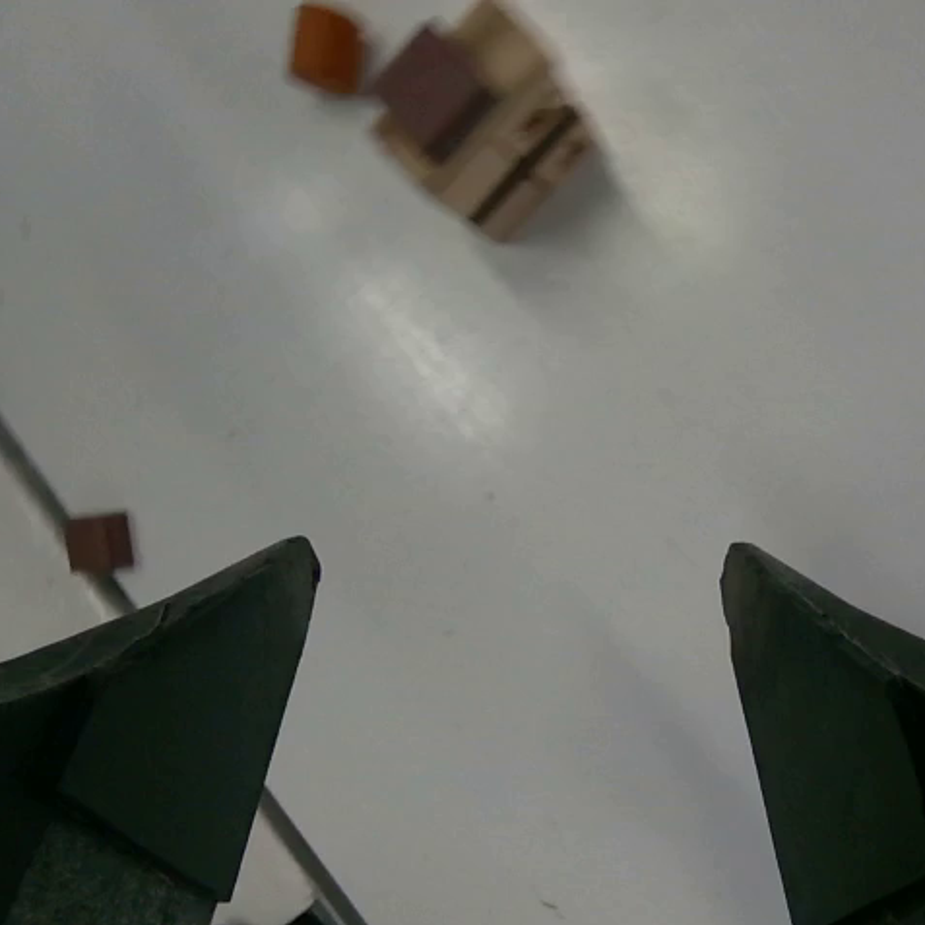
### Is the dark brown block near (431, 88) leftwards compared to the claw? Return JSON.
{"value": true}

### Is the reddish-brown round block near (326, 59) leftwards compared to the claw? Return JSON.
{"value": true}

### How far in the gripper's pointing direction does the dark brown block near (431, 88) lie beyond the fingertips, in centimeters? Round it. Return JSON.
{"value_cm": 17}

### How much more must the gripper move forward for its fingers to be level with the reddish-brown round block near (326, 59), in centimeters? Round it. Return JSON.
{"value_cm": 27}

